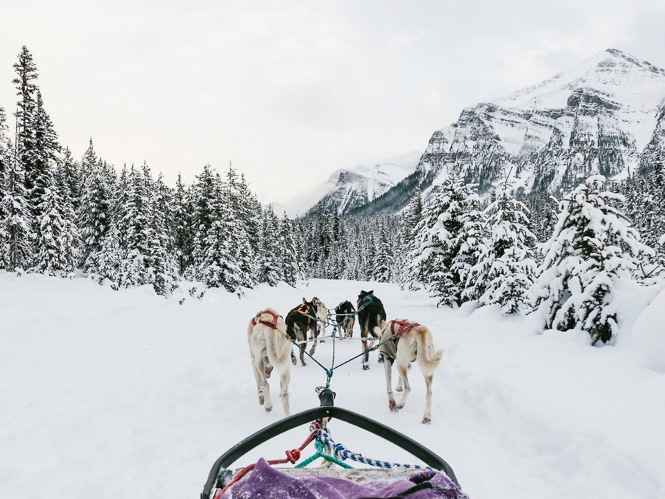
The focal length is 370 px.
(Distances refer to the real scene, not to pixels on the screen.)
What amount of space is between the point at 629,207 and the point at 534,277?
148 ft

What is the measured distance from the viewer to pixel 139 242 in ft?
86.2

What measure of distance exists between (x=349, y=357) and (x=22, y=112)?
26.9 metres

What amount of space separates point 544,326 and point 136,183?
1075 inches

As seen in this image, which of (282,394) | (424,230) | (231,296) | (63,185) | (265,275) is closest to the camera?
(282,394)

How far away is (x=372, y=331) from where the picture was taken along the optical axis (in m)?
8.86

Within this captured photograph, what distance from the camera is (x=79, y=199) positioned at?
3553 cm

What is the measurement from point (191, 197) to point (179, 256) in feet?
20.6

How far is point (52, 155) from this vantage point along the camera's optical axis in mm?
24243

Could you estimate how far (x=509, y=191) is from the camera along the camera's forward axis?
14.3 m

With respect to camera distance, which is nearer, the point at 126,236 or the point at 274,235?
the point at 126,236

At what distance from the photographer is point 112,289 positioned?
69.8ft

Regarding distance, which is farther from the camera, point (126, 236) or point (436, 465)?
point (126, 236)

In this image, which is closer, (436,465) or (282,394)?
(436,465)

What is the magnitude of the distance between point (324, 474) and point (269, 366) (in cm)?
383

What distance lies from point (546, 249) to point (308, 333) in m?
6.29

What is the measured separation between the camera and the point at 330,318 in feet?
39.3

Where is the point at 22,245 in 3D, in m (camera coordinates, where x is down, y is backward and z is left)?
(-0.25, -24.90, 21.45)

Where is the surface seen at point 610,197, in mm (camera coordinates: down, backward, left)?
(-1173, -8508, -6315)

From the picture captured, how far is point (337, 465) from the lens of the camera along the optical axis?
2529mm

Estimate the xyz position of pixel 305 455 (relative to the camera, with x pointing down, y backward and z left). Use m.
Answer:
(2.70, -4.81, 0.36)

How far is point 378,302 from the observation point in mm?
9169

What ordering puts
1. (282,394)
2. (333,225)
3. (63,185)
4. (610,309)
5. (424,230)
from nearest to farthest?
(282,394), (610,309), (424,230), (63,185), (333,225)
